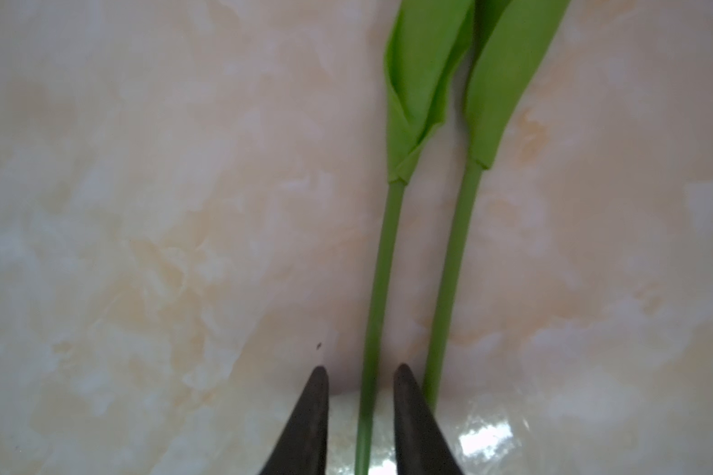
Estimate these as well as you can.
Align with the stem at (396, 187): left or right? That's right.
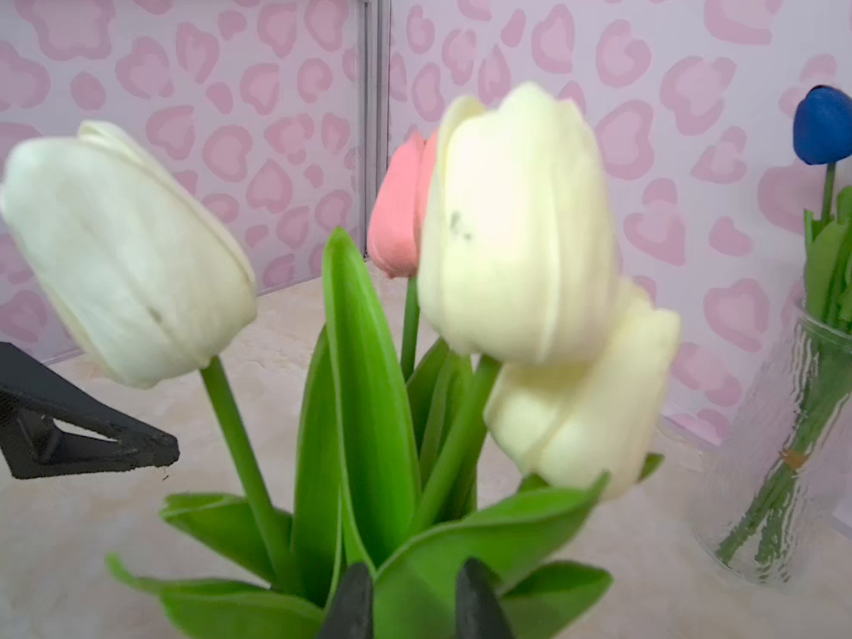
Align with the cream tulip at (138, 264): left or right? That's left.
